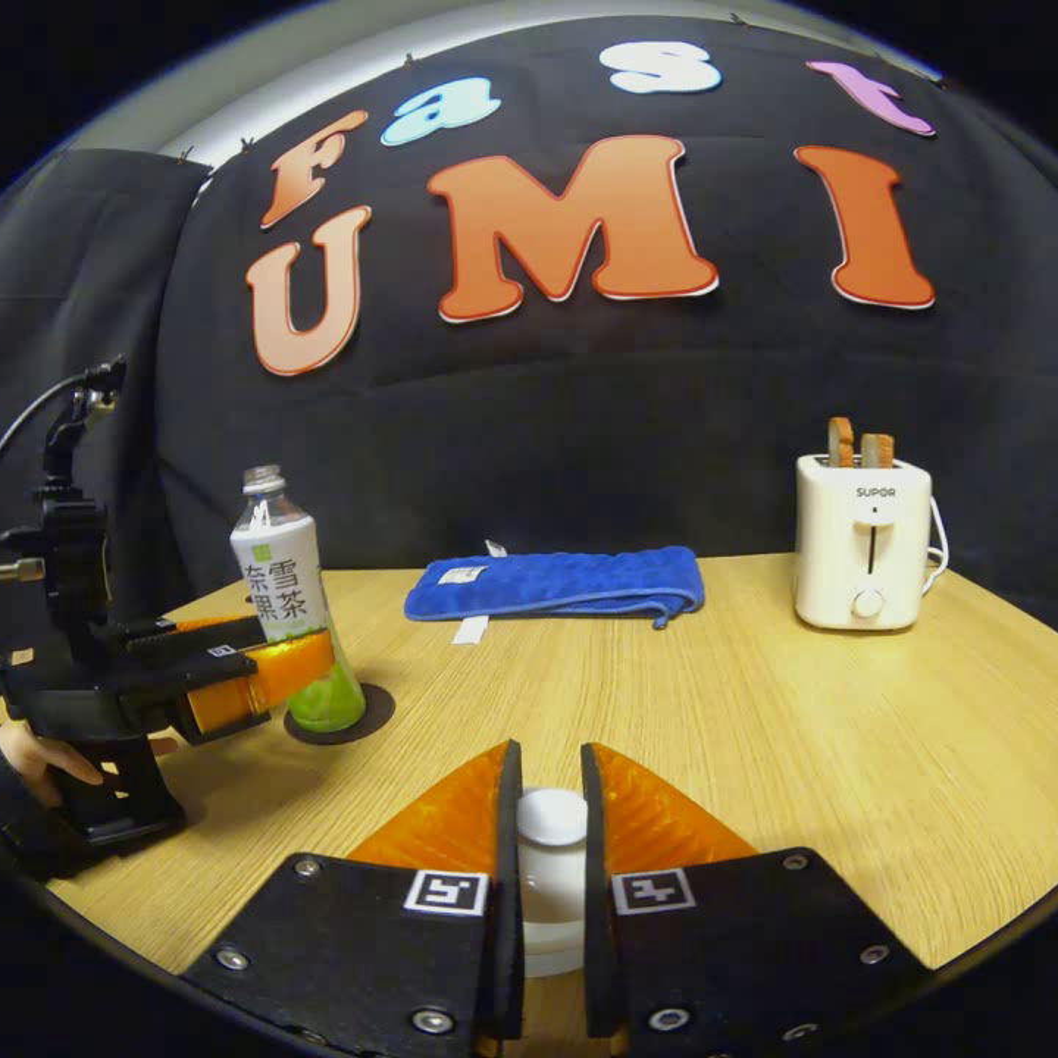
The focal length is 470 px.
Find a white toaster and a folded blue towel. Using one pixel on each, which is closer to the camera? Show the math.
White toaster: pixel (866, 541), depth: about 34.0 cm
Folded blue towel: pixel (557, 585), depth: about 53.4 cm
Comparison: 34.0 < 53.4
Closer: white toaster
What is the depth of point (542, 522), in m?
0.685
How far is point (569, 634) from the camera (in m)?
0.465
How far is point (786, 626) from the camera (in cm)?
41.0
